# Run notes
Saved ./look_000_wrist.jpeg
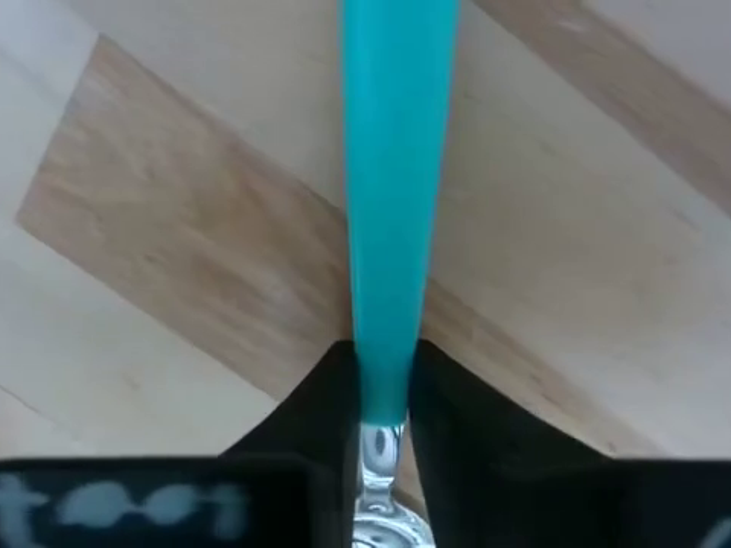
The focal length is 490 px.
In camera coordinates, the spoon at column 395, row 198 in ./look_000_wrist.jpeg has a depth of 85 mm.
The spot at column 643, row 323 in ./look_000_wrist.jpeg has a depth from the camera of 107 mm.
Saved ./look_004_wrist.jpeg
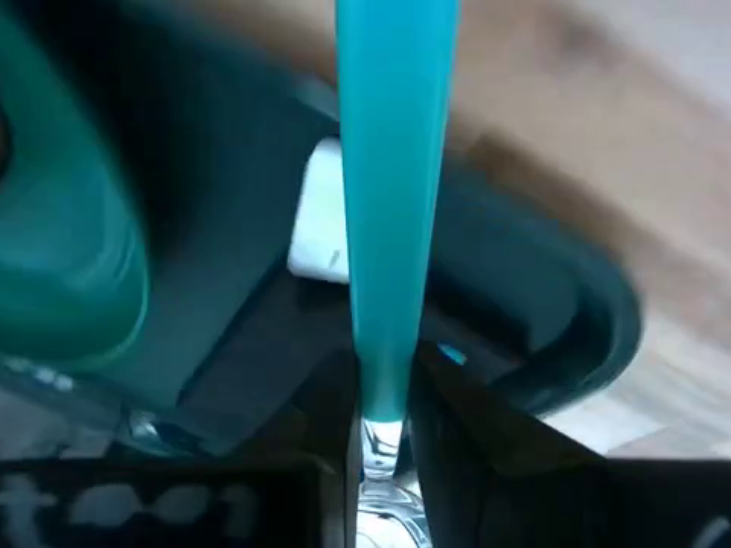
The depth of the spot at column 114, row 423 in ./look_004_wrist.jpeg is 381 mm.
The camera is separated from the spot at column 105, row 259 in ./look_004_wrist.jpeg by 244 mm.
